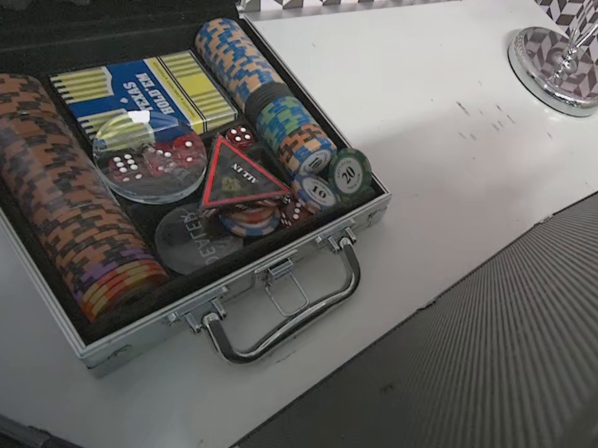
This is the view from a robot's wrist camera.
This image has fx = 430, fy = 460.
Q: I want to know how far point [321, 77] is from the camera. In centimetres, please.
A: About 44.3 cm from the camera.
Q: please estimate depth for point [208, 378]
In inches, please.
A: I'd estimate 11.2 in.
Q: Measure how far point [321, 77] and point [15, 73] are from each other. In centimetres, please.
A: I get 23.2 cm.
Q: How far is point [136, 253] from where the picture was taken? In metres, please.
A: Its depth is about 0.285 m.
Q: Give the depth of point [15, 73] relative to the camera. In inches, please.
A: Estimated at 13.9 in.
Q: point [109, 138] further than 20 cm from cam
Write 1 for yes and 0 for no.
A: 1
